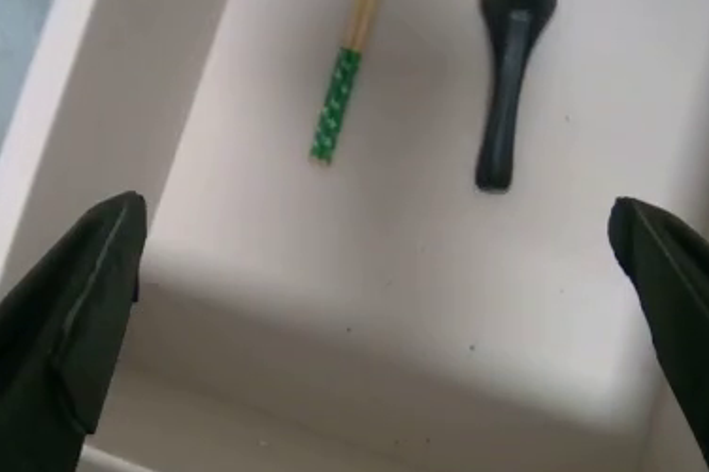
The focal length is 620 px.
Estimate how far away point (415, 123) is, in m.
0.398
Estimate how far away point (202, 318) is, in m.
0.391
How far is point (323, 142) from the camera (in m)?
0.393
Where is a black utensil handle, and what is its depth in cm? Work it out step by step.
Position in the image: (493, 176)
Edge pixels: (492, 189), (514, 13)
Apparent size = sqrt((514 - 492)^2 + (189 - 13)^2) = 177 px
Physical size: about 10.9 cm
Depth = focal length * physical size / apparent size = 620 * 10.9 / 177 = 38.2 cm
